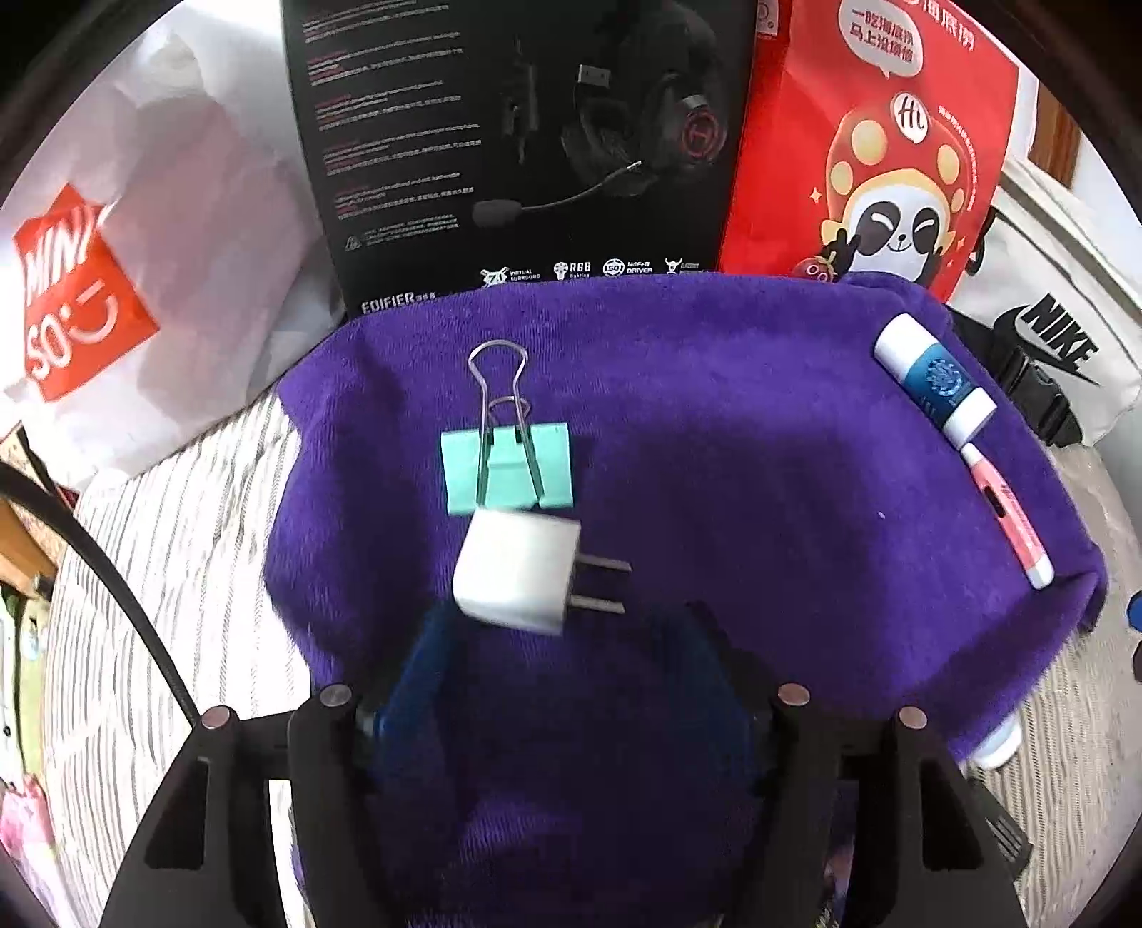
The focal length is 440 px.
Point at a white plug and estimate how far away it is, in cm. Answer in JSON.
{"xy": [517, 559], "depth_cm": 10.7}
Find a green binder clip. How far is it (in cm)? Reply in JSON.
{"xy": [517, 465], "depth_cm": 13.8}
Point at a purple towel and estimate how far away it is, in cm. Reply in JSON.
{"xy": [763, 475], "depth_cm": 15.3}
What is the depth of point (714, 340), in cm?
18.6
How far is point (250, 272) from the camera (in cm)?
13.8
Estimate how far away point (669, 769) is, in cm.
10.0
